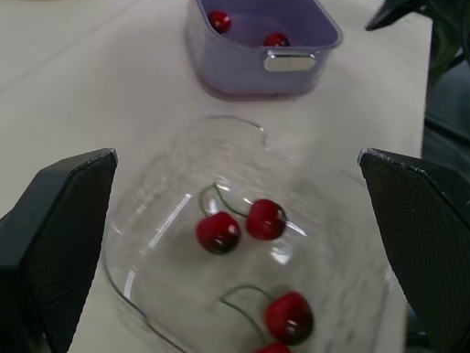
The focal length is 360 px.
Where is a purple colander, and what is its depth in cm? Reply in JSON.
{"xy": [229, 65], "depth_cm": 33.8}
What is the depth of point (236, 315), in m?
0.239
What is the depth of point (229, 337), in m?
0.229
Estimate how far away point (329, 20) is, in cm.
38.4
